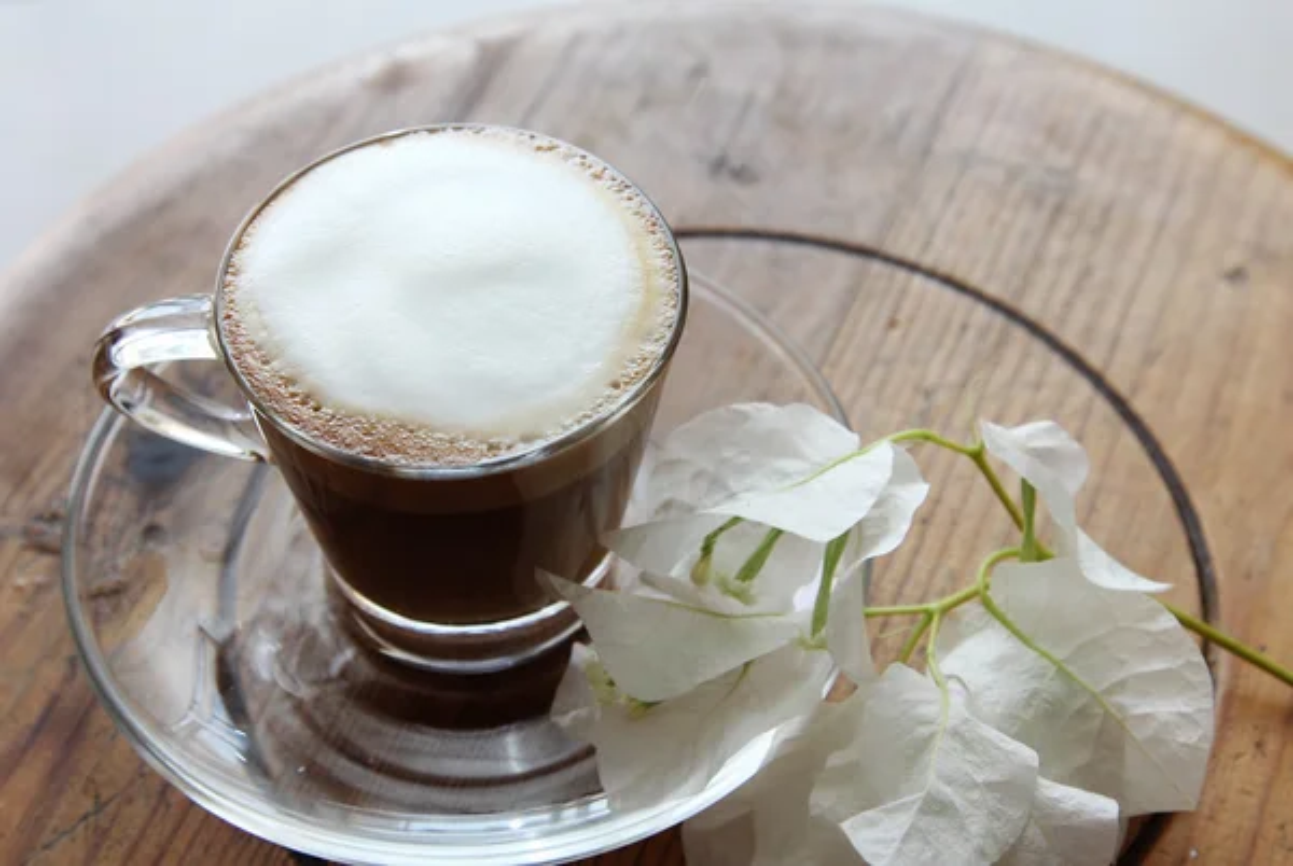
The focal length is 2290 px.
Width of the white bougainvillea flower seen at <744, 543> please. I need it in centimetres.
6.0 cm
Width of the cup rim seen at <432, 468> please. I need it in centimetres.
7.7 cm
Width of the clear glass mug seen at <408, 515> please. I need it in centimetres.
9.1 cm
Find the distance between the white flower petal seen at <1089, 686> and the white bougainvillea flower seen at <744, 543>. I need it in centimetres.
6.2 cm
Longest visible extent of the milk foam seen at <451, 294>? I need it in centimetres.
7.7 cm
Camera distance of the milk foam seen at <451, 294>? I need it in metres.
0.385 m
